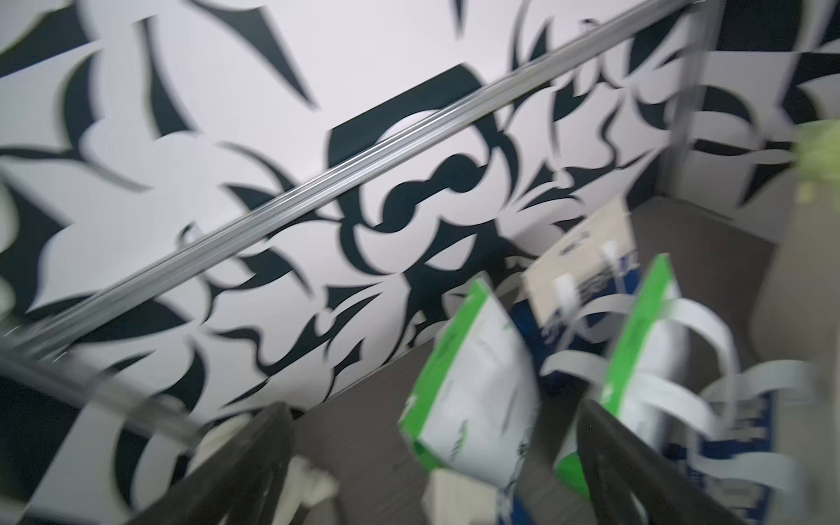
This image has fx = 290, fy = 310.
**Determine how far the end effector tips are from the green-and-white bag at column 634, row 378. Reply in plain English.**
The distance separating the green-and-white bag at column 634, row 378 from the fingertips is 10.7 inches.

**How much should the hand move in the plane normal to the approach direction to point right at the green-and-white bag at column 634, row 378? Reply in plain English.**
The alignment correction needed for the green-and-white bag at column 634, row 378 in gripper coordinates is 7.7 inches right and 5.4 inches down.

